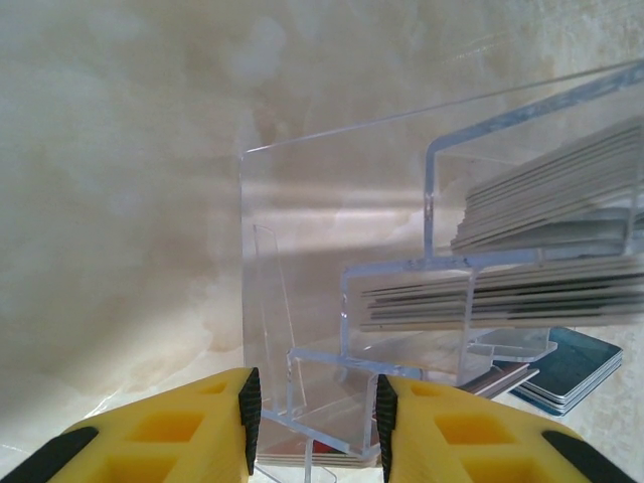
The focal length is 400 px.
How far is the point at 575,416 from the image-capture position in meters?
0.334

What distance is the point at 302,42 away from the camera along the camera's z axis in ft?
0.435

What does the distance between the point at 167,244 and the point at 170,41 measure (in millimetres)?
54

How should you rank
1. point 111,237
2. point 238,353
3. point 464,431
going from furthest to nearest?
point 238,353 > point 111,237 > point 464,431

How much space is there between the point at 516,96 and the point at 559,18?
0.274 ft

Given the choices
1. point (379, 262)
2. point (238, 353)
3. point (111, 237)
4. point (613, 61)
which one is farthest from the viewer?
point (613, 61)

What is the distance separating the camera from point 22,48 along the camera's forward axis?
86mm

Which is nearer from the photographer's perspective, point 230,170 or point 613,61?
point 230,170

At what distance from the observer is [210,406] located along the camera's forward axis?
7.1 centimetres

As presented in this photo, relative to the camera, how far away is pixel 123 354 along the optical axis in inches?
4.06

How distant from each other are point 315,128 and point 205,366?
8.6 centimetres

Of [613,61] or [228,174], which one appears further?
[613,61]

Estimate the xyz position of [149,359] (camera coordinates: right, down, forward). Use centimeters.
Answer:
(-4.5, 3.1, 10.8)

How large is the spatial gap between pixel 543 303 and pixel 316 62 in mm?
108

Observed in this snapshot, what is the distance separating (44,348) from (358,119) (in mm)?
123

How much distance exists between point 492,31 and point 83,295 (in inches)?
8.95

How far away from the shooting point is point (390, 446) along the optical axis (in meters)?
0.078

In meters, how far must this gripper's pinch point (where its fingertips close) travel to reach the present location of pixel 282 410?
0.050

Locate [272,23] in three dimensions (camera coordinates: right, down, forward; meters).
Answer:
(-0.014, -0.070, 0.125)

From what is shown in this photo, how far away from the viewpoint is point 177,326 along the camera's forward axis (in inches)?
4.41

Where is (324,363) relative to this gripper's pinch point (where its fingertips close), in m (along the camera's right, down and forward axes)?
(0.003, 0.009, 0.049)

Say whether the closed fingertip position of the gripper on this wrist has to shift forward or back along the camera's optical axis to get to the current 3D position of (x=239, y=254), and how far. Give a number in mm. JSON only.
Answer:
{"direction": "forward", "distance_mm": 29}

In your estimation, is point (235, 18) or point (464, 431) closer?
point (464, 431)

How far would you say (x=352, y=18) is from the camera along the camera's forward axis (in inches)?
5.74

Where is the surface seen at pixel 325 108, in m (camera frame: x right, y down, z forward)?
(0.004, -0.049, 0.141)

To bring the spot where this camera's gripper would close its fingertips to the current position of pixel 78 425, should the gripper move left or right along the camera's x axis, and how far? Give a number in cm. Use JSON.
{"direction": "left", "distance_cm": 4.0}

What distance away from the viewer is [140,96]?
102 millimetres
